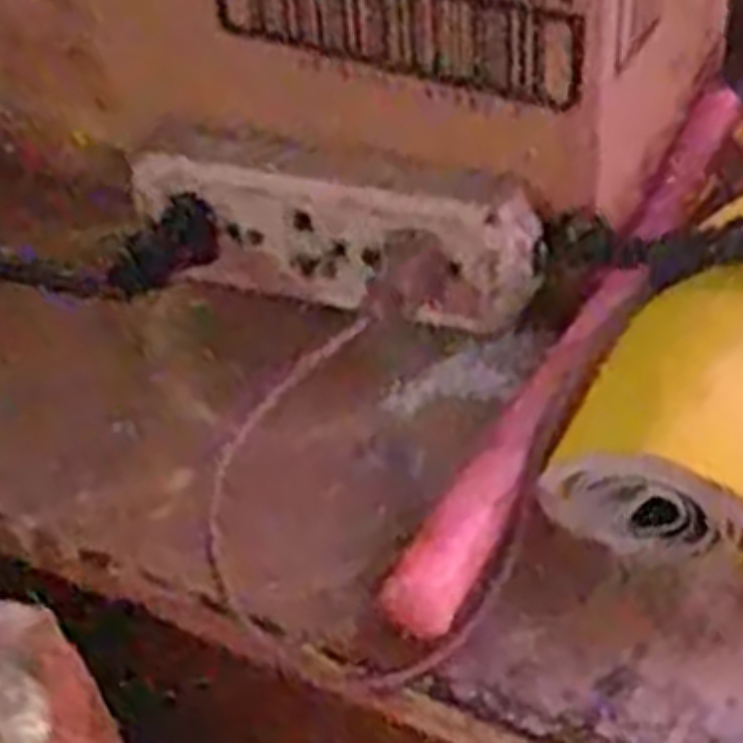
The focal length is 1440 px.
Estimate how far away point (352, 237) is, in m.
0.460
